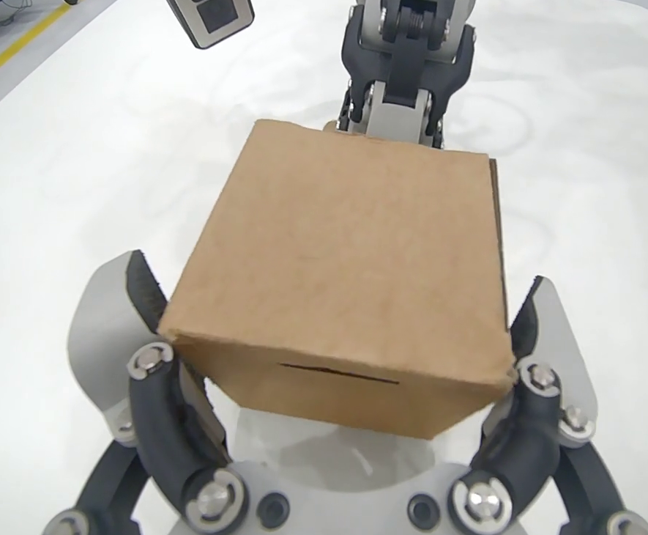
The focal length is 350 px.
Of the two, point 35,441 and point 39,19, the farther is point 39,19.
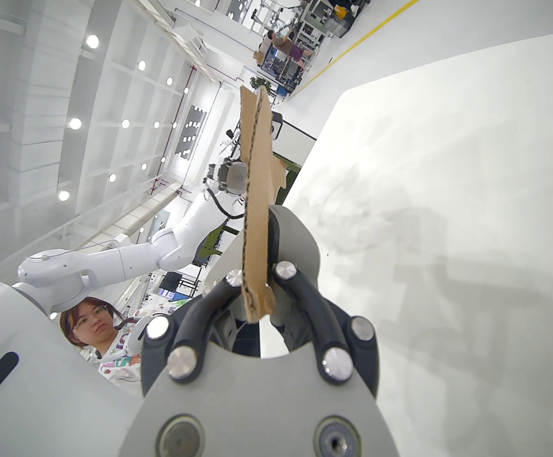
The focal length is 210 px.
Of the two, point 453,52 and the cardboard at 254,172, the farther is point 453,52.
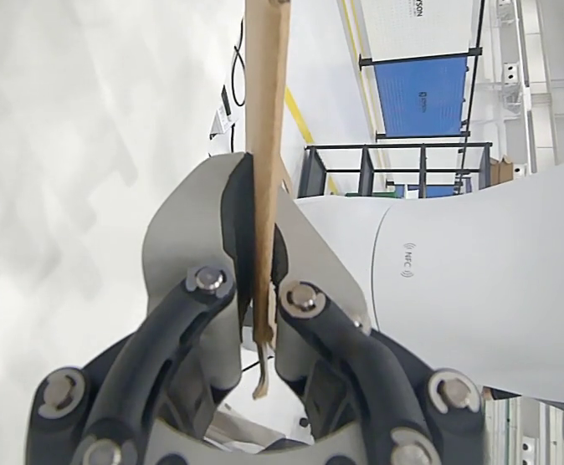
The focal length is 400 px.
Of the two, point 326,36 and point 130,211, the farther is point 326,36.
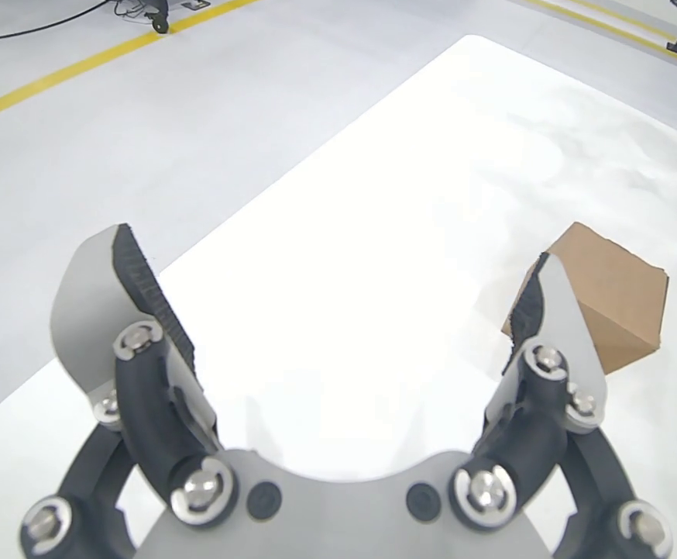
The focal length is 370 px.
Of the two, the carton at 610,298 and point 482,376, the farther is point 482,376.
